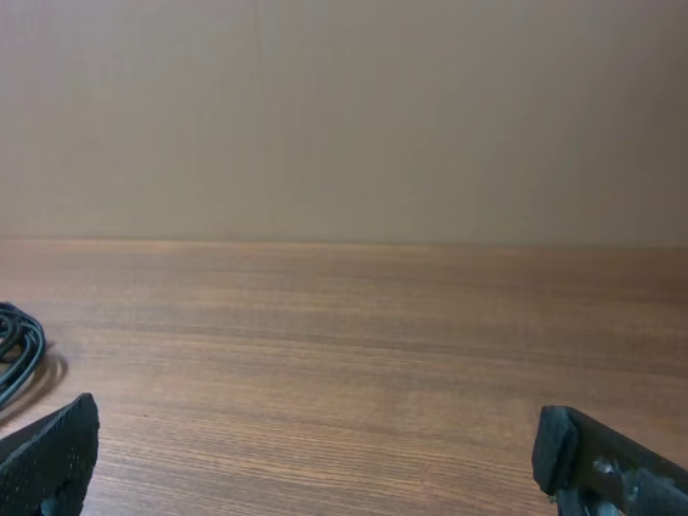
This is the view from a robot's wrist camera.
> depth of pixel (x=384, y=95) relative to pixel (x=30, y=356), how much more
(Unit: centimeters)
15.4
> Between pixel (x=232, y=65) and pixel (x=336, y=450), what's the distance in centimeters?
46.4
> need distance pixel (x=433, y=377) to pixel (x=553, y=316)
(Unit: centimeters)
15.5
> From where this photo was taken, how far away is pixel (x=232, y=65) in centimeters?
56.6
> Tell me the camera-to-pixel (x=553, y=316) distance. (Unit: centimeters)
45.9
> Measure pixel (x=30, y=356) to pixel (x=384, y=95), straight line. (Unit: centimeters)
45.8
